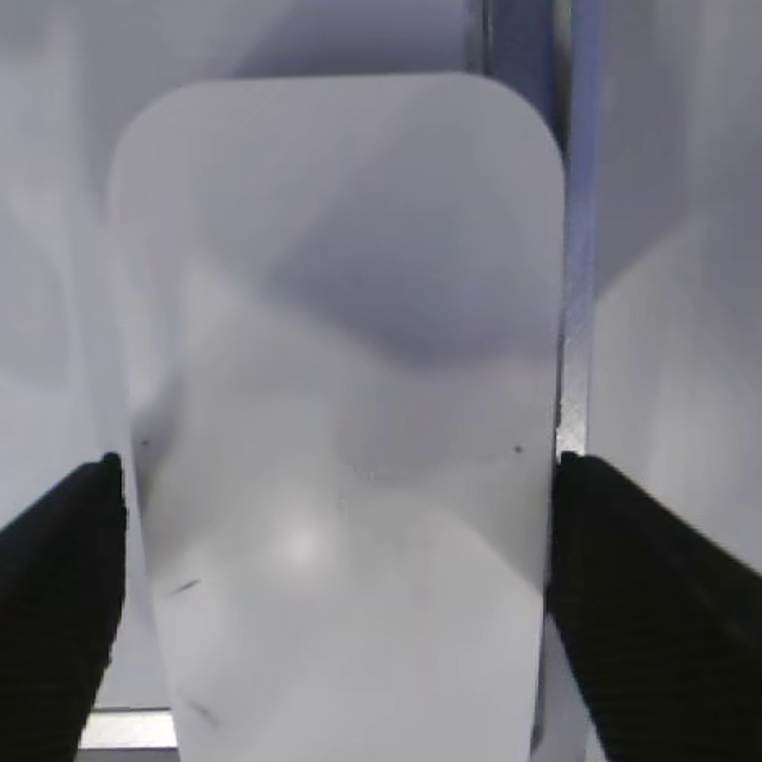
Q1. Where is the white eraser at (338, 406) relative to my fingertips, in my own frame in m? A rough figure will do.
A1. right: 0.00 meters, up: 0.02 meters and back: 0.00 meters

